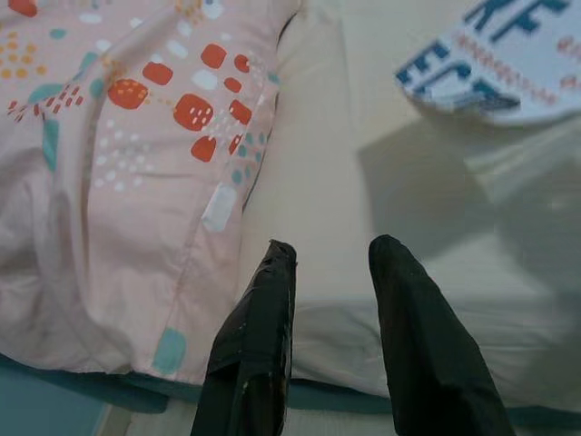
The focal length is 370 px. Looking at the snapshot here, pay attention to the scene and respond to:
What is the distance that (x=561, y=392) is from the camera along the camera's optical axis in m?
0.314

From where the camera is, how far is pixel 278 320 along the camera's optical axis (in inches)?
2.81

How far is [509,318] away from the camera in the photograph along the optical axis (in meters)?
0.269

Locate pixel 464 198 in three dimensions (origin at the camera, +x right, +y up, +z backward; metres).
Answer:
(0.143, 0.016, -0.308)

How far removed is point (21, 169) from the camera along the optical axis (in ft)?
0.878

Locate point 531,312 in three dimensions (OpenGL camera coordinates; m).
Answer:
(0.171, -0.068, -0.263)

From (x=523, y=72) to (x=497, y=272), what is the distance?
14.2 centimetres

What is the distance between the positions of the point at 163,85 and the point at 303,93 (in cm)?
20.0

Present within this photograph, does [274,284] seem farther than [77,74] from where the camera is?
No

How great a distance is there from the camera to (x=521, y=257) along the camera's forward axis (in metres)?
0.271

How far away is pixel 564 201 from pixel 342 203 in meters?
0.175

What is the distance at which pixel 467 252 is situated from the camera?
0.285 meters

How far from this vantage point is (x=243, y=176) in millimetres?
356

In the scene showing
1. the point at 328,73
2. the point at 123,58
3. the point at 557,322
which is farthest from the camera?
the point at 328,73

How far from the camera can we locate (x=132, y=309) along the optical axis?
0.278 meters

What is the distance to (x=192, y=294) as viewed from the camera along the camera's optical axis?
0.292 m

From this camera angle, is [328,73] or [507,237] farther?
[328,73]

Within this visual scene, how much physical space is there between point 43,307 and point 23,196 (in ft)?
0.352

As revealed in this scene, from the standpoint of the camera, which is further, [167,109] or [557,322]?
[167,109]

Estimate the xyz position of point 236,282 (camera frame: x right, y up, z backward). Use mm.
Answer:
(-49, -56, -326)

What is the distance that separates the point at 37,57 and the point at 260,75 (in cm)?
21.6

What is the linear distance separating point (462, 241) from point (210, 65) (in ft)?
0.959

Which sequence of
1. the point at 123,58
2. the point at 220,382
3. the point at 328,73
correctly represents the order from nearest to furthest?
the point at 220,382 < the point at 123,58 < the point at 328,73
